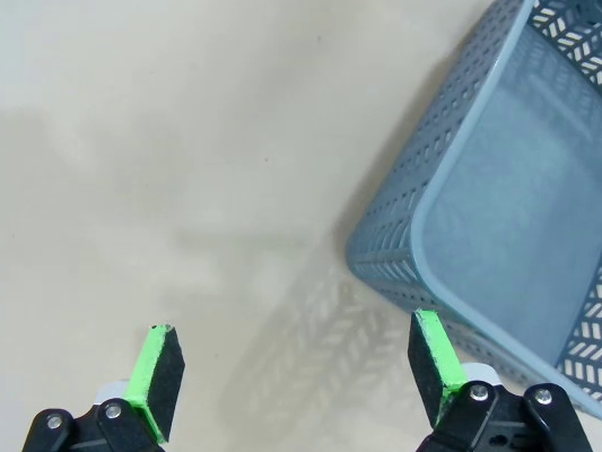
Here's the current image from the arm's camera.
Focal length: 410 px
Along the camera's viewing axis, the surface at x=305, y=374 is 24.4 cm out.
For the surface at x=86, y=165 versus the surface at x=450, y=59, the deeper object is the surface at x=450, y=59.
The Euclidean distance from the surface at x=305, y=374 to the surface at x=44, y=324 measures 17.0 cm.
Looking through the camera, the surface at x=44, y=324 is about 22.1 cm away.
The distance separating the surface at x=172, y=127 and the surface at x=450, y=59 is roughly 21.1 cm.
